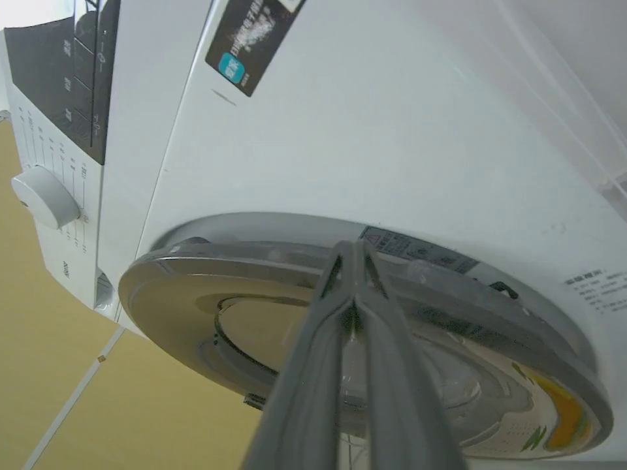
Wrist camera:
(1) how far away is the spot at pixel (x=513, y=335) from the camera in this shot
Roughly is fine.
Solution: 16 centimetres.
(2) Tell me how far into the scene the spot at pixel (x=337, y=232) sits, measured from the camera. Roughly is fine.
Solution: 20 centimetres.
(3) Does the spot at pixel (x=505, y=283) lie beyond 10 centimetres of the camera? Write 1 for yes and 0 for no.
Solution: 1
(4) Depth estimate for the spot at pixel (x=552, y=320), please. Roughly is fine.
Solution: 19 centimetres.
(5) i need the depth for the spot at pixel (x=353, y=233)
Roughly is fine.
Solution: 20 centimetres.
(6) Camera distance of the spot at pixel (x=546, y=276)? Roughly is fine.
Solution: 18 centimetres.
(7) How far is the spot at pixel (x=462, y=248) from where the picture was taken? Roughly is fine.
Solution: 18 centimetres.
